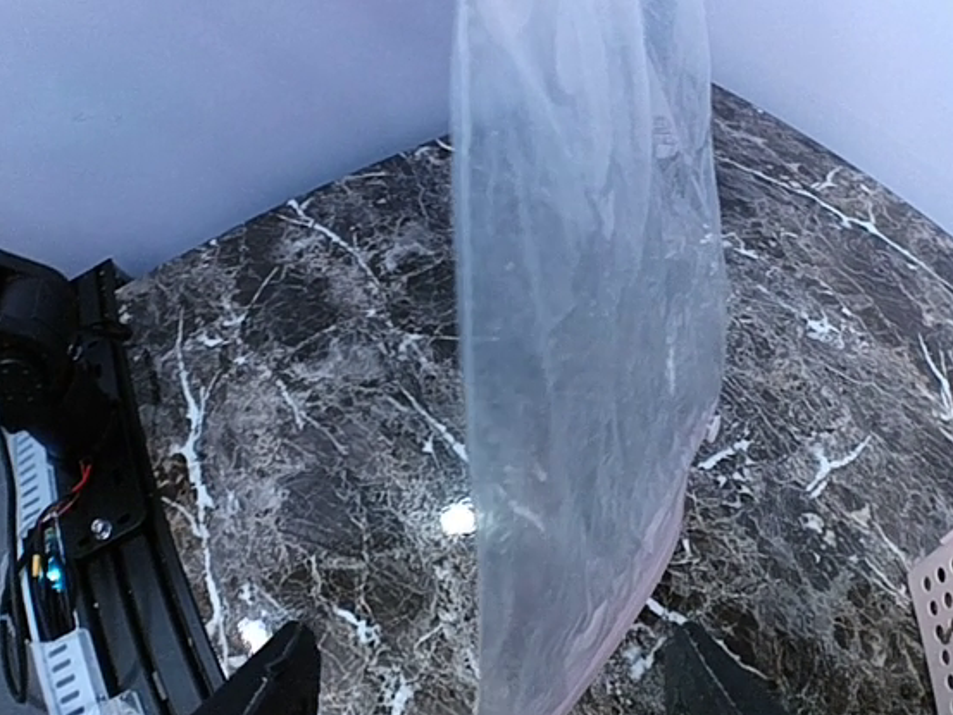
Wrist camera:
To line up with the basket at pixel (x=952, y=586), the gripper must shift right.
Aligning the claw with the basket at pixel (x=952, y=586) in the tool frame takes 24.0 centimetres right and 11.9 centimetres down.
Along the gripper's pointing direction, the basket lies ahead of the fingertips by 9.1 centimetres.
